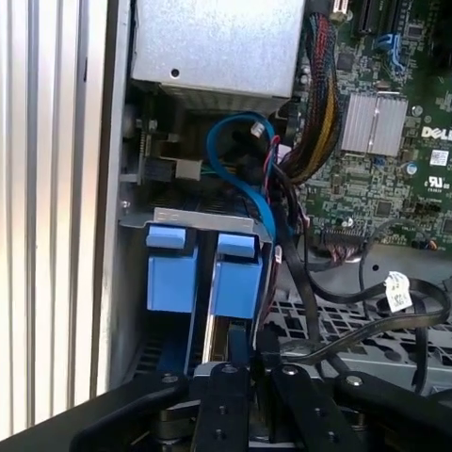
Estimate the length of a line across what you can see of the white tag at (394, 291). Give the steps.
Real size: about 1.4 cm
Edges: (385, 293), (409, 289)
Size in pixels = sqrt((409 - 385)^2 + (293 - 289)^2) = 24 px
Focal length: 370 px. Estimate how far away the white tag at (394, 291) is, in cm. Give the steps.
Distance = focal length * real size / size in pixels = 370 * 1.4 / 24 = 21.6 cm
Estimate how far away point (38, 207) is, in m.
0.327
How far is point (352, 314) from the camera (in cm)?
31.0
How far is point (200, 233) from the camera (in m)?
0.174
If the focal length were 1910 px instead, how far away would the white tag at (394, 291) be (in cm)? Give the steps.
Distance = focal length * real size / size in pixels = 1910 * 1.4 / 24 = 111.4 cm
